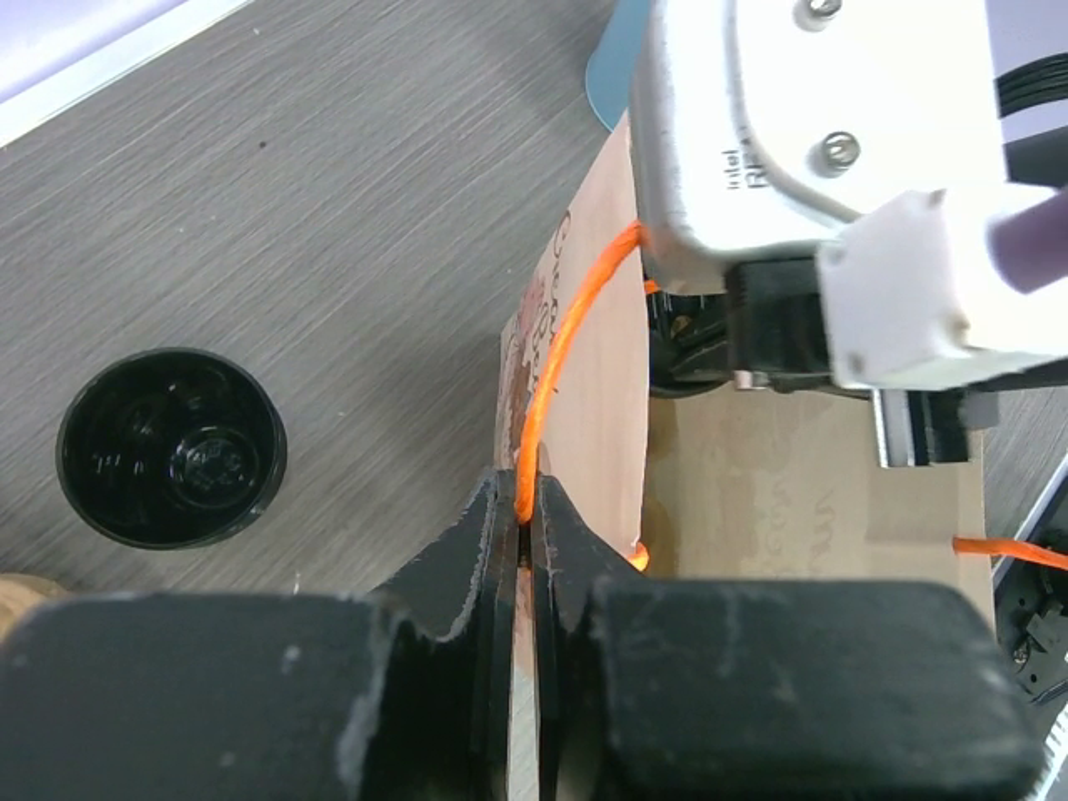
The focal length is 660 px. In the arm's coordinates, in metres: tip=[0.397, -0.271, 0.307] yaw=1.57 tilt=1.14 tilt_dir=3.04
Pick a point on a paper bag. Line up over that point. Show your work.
Paper bag: pixel (598, 409)
Where the gripper would land: (426, 541)
Offset right in the image ≈ 0.032 m
Offset up in the image ≈ 0.028 m
Image right, in the arm's axes = (cos(yaw), sin(yaw)) = (cos(1.57), sin(1.57)) = (0.001, 1.000)
Image up, in the arm's axes = (-sin(yaw), cos(yaw)) = (-1.000, 0.001)
Move = offset right × image right + offset up × image up = 0.032 × (0.001, 1.000) + 0.028 × (-1.000, 0.001) = (-0.028, 0.032) m
New position = tip + move = (0.397, -0.271) + (-0.028, 0.032) = (0.369, -0.239) m
Length of the move = √((-0.028)² + 0.032²) = 0.043 m
Lined up to begin with (within 0.02 m)? 0.043 ≥ 0.02, so no
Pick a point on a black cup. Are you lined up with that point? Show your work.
Black cup: pixel (172, 438)
Where the gripper would land: (426, 541)
Offset right in the image ≈ -0.143 m
Offset up in the image ≈ 0.051 m
Image right, in the arm's axes = (cos(yaw), sin(yaw)) = (cos(1.57), sin(1.57)) = (0.001, 1.000)
Image up, in the arm's axes = (-sin(yaw), cos(yaw)) = (-1.000, 0.001)
Move = offset right × image right + offset up × image up = -0.143 × (0.001, 1.000) + 0.051 × (-1.000, 0.001) = (-0.051, -0.143) m
New position = tip + move = (0.397, -0.271) + (-0.051, -0.143) = (0.346, -0.414) m
Length of the move = √((-0.051)² + (-0.143)²) = 0.152 m
Lined up (within 0.02 m)? 0.152 ≥ 0.02, so no
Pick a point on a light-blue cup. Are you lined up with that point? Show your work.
Light-blue cup: pixel (609, 67)
Where the gripper would land: (426, 541)
Offset right in the image ≈ 0.117 m
Offset up in the image ≈ 0.341 m
Image right, in the arm's axes = (cos(yaw), sin(yaw)) = (cos(1.57), sin(1.57)) = (0.001, 1.000)
Image up, in the arm's axes = (-sin(yaw), cos(yaw)) = (-1.000, 0.001)
Move = offset right × image right + offset up × image up = 0.117 × (0.001, 1.000) + 0.341 × (-1.000, 0.001) = (-0.341, 0.117) m
New position = tip + move = (0.397, -0.271) + (-0.341, 0.117) = (0.056, -0.154) m
Length of the move = √((-0.341)² + 0.117²) = 0.361 m
Lined up (within 0.02 m)? 0.361 ≥ 0.02, so no
